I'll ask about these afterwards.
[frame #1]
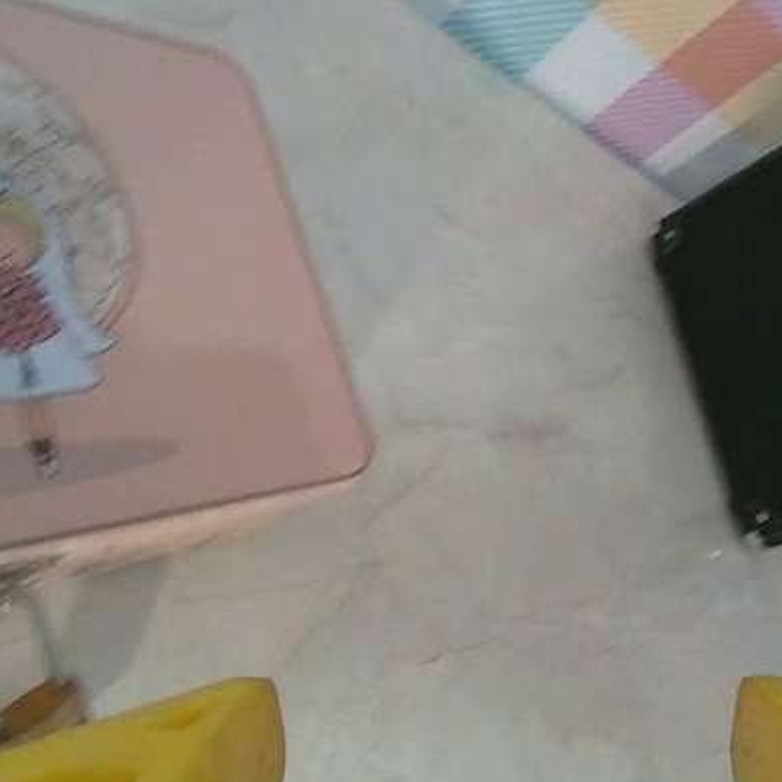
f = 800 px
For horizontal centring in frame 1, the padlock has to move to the right.
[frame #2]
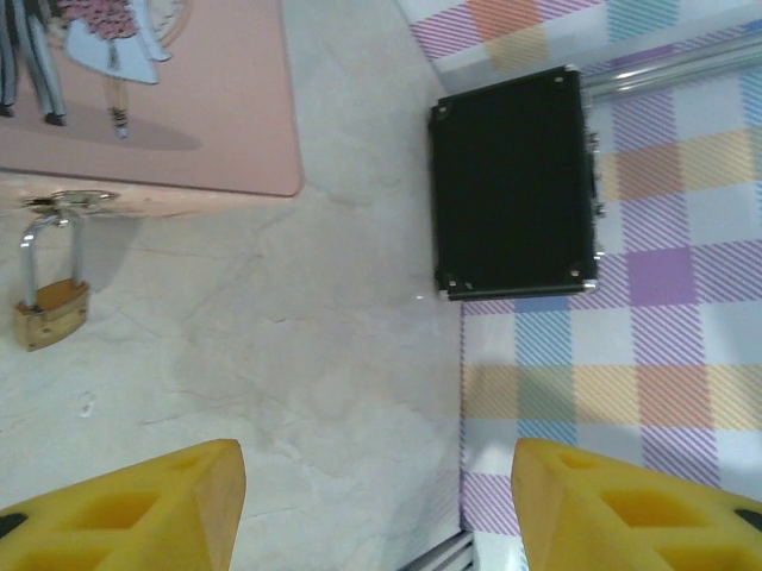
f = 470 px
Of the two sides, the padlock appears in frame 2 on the left.
